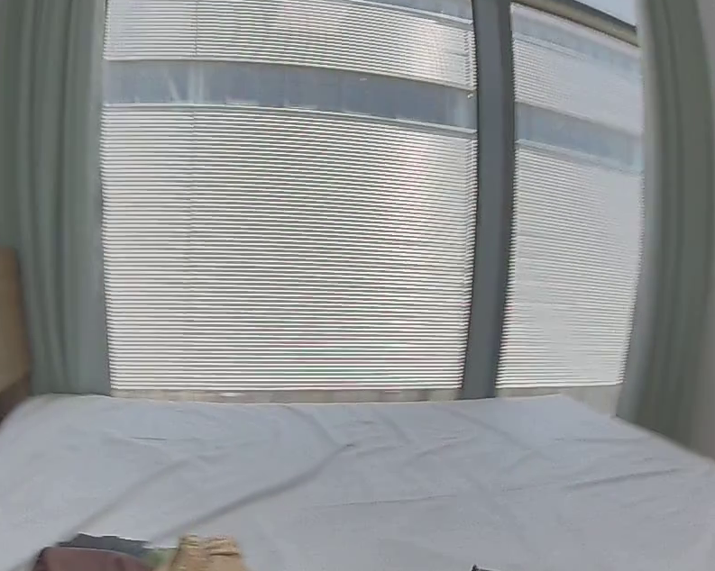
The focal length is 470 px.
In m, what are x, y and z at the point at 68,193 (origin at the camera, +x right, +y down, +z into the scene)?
(-0.818, -0.293, 1.183)

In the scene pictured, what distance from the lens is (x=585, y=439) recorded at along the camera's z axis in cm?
133.8

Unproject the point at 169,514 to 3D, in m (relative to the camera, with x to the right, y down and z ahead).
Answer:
(-0.307, 0.389, 0.687)

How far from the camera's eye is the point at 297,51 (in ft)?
5.300

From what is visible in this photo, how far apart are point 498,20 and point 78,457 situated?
2027mm

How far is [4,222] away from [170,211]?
53.9cm

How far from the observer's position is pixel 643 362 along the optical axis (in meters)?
1.884

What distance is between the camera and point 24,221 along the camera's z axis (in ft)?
3.773

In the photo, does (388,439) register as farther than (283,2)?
No

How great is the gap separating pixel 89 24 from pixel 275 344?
1.200 m

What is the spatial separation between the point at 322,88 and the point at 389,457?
1.263m

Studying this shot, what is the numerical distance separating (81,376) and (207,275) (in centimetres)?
53.3

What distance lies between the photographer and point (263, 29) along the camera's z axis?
5.171ft

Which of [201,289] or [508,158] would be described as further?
[508,158]

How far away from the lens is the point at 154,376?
143.5 centimetres

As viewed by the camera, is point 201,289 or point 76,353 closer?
point 76,353

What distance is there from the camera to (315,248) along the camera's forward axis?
5.368ft

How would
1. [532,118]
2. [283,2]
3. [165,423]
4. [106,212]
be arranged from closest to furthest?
[165,423] → [106,212] → [283,2] → [532,118]

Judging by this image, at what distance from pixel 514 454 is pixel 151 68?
5.373ft

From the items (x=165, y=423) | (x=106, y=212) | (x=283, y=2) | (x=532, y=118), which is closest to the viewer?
(x=165, y=423)

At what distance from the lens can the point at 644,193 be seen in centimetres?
194.3

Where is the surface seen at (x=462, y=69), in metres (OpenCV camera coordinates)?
(0.438, -0.857, 1.842)

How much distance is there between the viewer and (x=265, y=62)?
157.7cm
